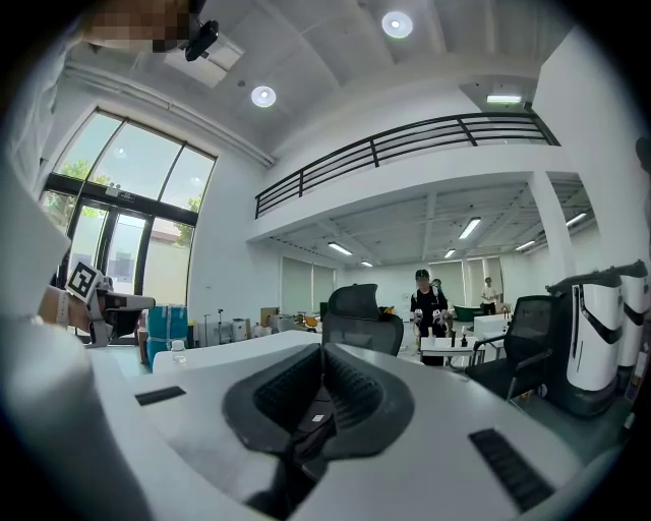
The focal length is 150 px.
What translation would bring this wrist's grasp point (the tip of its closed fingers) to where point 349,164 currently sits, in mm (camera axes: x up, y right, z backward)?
(1823, 412, -2269)

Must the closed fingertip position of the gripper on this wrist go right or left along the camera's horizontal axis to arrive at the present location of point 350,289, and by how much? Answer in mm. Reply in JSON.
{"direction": "right", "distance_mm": 139}

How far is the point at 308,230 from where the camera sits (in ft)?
11.790

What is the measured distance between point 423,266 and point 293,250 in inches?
184.78

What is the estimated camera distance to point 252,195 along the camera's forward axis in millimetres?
3638

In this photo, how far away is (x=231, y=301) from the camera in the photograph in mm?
3086

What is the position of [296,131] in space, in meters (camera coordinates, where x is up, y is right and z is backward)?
(3.314, -0.729, -3.052)

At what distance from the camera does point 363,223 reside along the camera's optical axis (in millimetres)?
3237

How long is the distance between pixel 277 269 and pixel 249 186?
93.65 inches

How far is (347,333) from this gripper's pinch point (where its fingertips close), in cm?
74.7

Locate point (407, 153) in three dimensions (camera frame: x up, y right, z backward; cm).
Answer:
(171.7, 123.5, -186.9)

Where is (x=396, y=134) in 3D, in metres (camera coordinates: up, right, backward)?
(2.174, 1.160, -1.960)

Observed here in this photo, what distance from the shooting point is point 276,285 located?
4175mm

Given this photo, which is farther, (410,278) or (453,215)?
(410,278)

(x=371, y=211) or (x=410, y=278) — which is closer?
(x=371, y=211)

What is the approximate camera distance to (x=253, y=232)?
130.34 inches

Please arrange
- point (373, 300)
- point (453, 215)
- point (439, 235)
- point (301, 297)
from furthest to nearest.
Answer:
point (301, 297) > point (439, 235) > point (453, 215) > point (373, 300)

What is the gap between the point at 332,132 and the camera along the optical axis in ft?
8.951

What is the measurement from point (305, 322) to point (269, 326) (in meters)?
1.322

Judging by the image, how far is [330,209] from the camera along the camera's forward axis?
222.4 cm

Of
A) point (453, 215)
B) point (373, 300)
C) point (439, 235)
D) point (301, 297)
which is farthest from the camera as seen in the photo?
point (301, 297)

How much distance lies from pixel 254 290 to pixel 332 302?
3.321 meters

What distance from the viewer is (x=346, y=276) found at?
257.28 inches

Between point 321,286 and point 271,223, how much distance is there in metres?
3.595

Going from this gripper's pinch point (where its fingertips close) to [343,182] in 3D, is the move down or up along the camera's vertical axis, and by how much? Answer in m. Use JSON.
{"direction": "up", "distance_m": 1.313}

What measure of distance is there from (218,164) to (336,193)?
3.152 metres

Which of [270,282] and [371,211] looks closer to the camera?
[371,211]
